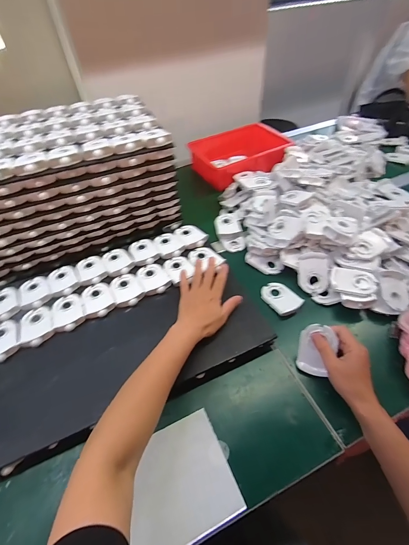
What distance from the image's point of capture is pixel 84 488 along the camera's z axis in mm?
261

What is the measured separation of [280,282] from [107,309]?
366 mm

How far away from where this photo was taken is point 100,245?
706mm

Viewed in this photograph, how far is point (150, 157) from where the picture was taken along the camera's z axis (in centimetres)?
58.0

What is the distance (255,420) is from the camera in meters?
0.421

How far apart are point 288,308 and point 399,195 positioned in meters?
0.511

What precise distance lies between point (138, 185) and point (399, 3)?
166.1cm

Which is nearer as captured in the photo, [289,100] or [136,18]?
[136,18]

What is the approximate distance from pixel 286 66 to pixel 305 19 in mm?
178

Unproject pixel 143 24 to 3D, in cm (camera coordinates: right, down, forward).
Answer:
(-22.7, -93.3, 103.2)

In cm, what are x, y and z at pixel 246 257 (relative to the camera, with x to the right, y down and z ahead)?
(9.8, -3.6, 65.1)

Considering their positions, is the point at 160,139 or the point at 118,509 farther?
the point at 160,139

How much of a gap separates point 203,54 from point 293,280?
1068 millimetres

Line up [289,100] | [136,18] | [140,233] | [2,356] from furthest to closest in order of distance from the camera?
[289,100] → [136,18] → [140,233] → [2,356]

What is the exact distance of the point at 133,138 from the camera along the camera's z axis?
1.794ft

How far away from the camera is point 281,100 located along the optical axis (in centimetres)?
139.3

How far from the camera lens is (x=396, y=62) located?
1211 millimetres

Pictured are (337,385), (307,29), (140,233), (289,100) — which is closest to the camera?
(337,385)

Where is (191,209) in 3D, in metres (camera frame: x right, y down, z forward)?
(-0.054, -0.260, 1.131)

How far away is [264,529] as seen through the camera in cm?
54.1

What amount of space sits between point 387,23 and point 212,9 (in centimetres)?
98.6

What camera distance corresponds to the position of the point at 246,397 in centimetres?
44.7

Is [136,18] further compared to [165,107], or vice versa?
[165,107]
